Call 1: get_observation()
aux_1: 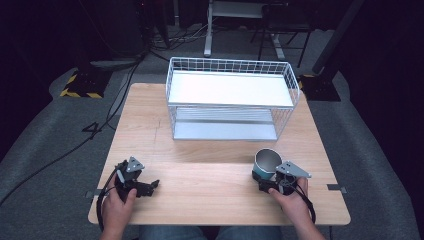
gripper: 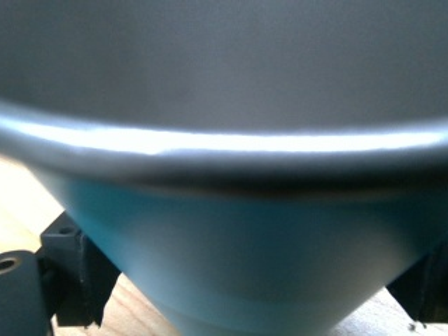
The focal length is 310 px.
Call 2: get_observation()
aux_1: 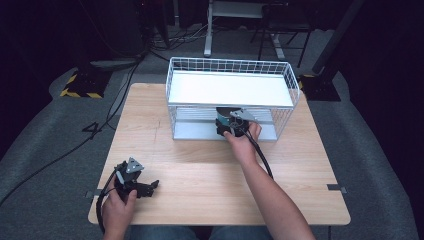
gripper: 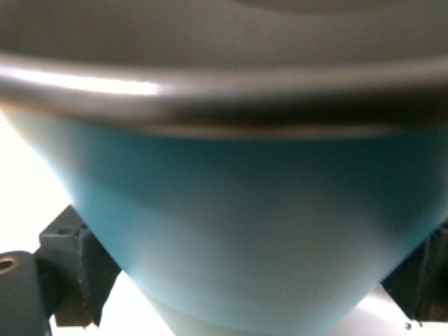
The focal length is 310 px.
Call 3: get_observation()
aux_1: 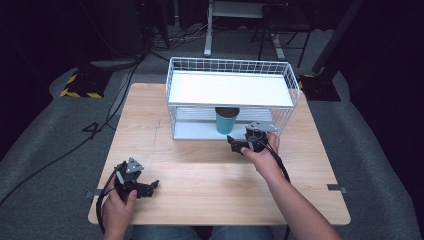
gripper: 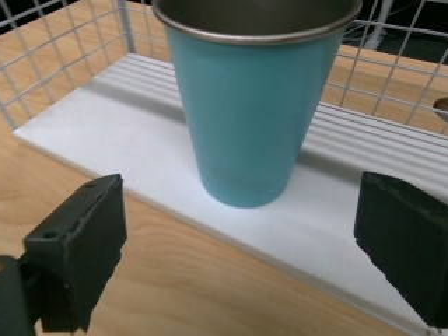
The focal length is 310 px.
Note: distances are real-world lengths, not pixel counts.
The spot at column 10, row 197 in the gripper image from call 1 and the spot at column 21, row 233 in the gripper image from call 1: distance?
Just about 1.2 inches.
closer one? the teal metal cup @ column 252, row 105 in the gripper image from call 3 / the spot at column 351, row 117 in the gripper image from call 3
The teal metal cup @ column 252, row 105 in the gripper image from call 3.
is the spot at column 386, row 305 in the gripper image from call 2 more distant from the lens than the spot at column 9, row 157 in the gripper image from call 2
no
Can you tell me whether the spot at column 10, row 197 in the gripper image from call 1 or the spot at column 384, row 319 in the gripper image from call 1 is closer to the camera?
The spot at column 384, row 319 in the gripper image from call 1.
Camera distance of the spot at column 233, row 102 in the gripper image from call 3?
5.4 inches from the camera.
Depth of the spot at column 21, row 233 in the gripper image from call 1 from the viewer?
Estimated at 6.3 inches.
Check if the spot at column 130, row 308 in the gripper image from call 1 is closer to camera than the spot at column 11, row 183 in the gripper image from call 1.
yes
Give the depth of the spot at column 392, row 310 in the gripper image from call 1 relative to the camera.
Approximately 5.1 inches.
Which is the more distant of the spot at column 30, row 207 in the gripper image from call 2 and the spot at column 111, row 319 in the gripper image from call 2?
The spot at column 30, row 207 in the gripper image from call 2 is more distant.
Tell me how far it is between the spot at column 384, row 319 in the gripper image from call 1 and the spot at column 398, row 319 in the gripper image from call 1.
approx 0.2 inches
